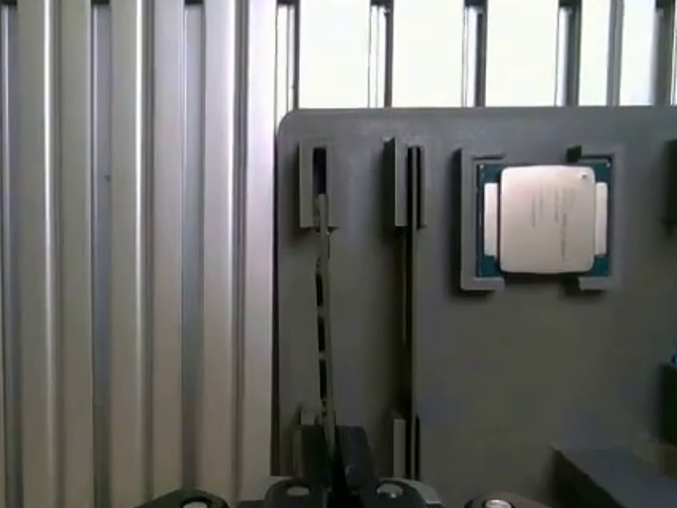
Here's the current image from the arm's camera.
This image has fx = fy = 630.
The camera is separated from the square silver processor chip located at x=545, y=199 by 10 in.
